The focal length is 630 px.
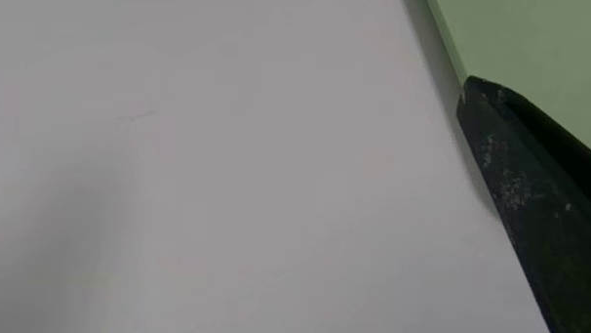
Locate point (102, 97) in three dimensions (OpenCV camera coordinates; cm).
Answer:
(-8.8, -3.1, 27.6)

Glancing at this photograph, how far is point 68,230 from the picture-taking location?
25.4 centimetres

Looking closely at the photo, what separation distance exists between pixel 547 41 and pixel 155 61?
194mm

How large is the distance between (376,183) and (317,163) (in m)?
0.027

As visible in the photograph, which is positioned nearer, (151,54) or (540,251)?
(540,251)

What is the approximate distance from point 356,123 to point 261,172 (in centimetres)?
5.1

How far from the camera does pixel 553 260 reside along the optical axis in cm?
10.4

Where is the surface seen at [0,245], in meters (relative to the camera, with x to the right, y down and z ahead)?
(-0.122, 0.033, 0.246)

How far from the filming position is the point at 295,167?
0.286 m

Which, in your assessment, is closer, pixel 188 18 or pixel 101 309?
pixel 101 309

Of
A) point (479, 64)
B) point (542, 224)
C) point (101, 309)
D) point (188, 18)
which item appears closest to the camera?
point (542, 224)

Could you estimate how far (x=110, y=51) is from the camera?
0.285 metres

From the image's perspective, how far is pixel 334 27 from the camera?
0.314m

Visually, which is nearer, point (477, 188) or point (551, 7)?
point (477, 188)

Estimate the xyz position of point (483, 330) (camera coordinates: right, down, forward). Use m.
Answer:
(0.074, 0.066, 0.281)

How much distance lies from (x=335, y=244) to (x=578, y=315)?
18.2 cm

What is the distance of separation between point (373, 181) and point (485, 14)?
111 mm

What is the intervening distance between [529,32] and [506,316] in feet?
0.462

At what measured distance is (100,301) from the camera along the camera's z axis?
249 millimetres

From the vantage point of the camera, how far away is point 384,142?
0.983ft

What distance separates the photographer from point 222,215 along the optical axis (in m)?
0.271

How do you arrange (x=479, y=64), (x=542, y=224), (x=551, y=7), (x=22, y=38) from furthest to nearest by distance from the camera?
(x=551, y=7) > (x=479, y=64) > (x=22, y=38) > (x=542, y=224)

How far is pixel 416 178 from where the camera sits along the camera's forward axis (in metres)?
0.297
